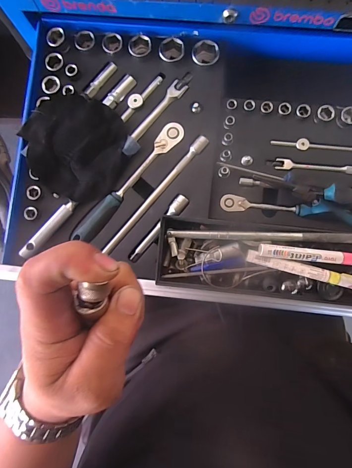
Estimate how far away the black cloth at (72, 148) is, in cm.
43.2
